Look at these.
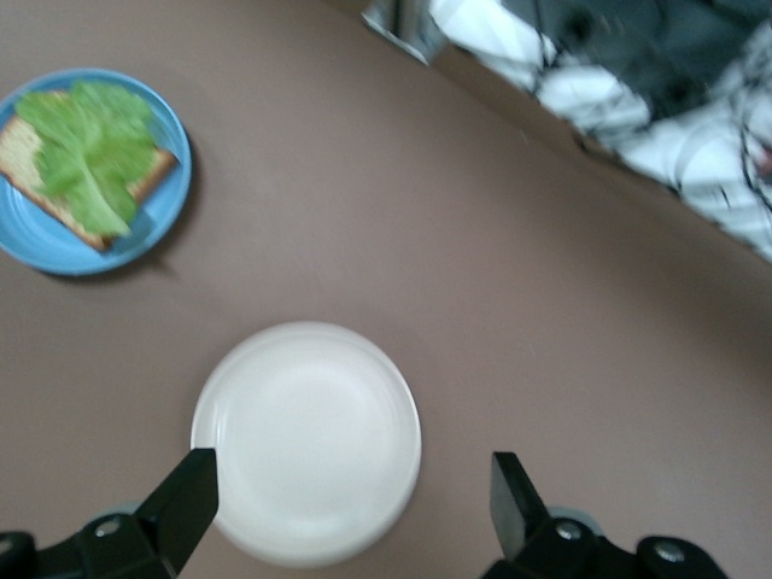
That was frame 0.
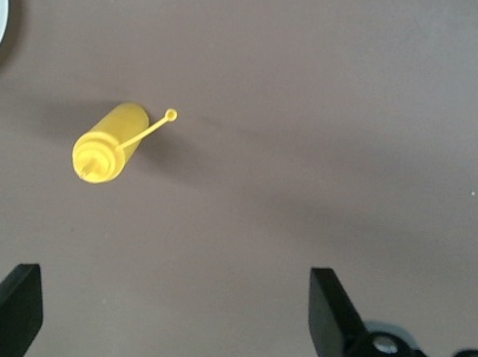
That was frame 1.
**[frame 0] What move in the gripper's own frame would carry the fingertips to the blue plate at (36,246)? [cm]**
31.5 to the left; 7.0 up; 27.9 forward

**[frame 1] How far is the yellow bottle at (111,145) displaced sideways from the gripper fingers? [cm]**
7.4 to the left

